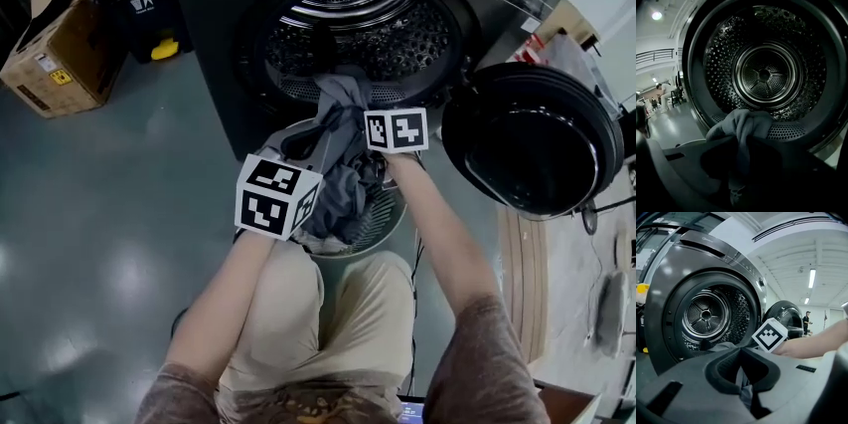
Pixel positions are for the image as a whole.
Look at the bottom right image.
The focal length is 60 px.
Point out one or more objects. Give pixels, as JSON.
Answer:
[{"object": "person", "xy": [807, 320]}]

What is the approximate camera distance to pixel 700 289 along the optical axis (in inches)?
6.32

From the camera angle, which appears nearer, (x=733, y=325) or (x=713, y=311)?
(x=713, y=311)

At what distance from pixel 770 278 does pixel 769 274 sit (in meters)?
0.24

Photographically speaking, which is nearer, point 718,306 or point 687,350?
point 687,350

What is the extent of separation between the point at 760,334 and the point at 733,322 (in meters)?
0.59

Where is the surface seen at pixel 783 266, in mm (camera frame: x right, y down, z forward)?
(1531, -1902, 1658)

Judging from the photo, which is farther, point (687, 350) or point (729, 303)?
point (729, 303)

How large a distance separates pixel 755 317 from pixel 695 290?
339mm

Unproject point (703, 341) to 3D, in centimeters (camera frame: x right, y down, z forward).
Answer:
(-38.8, 24.0, 55.2)

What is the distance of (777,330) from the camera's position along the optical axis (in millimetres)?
142

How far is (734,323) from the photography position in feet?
2.33

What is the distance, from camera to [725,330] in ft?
2.40

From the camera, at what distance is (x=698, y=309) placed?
529 millimetres

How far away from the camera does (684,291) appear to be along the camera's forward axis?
128mm

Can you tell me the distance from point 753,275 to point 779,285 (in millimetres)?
3736

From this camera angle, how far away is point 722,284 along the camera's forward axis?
0.21 m

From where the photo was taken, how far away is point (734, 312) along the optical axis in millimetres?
714
